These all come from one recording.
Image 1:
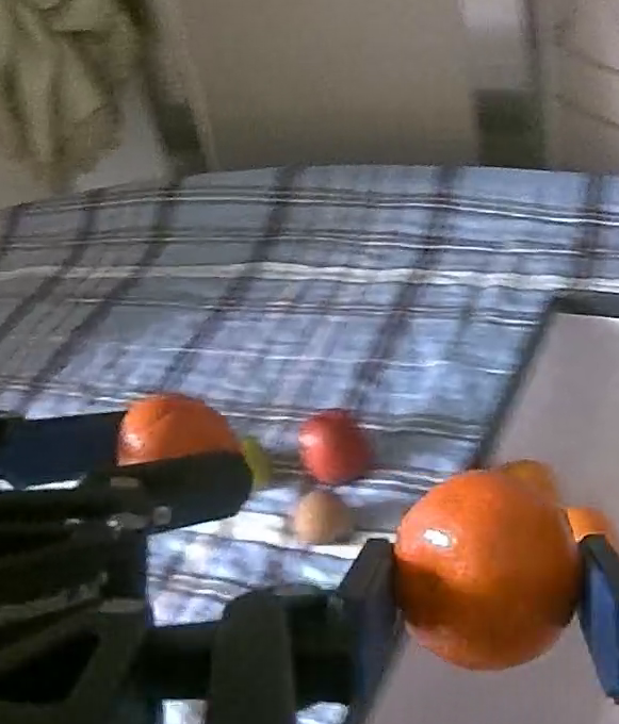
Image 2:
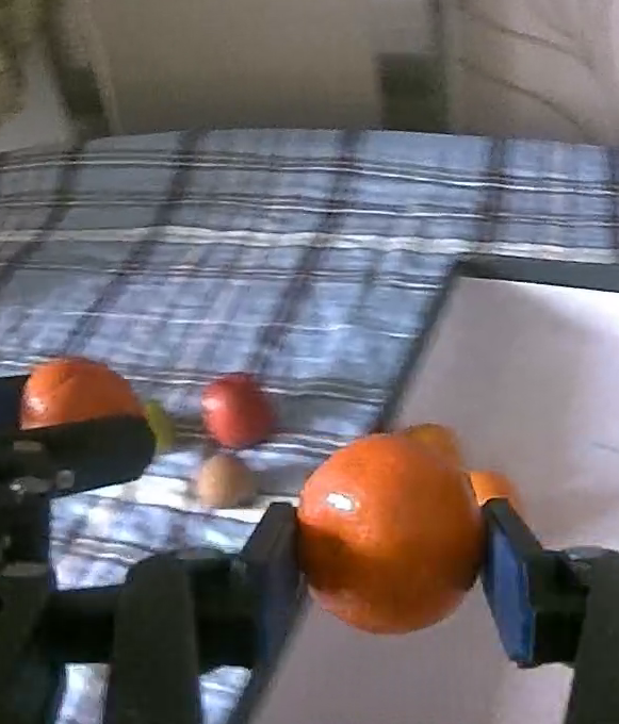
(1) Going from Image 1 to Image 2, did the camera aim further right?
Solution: Yes
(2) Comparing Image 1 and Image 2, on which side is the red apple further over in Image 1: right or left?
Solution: Right
